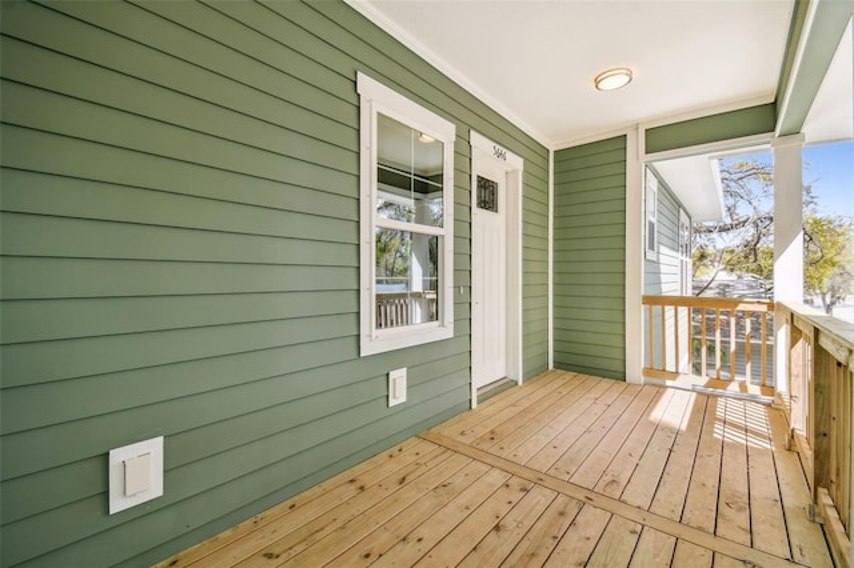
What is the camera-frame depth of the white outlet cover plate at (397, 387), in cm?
232.6
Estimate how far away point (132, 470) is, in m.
1.308
